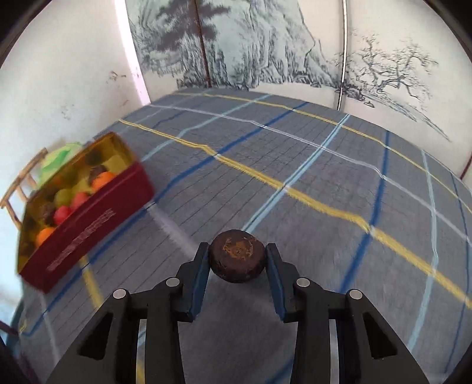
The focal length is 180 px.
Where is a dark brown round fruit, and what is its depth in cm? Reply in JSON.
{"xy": [236, 255], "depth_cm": 10.9}
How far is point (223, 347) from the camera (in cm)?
9.5
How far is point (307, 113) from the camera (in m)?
0.32
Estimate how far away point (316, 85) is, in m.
0.43
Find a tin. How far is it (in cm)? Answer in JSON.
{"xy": [85, 213], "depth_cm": 14.0}
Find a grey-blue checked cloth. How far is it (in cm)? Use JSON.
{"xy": [295, 165], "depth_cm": 21.3}
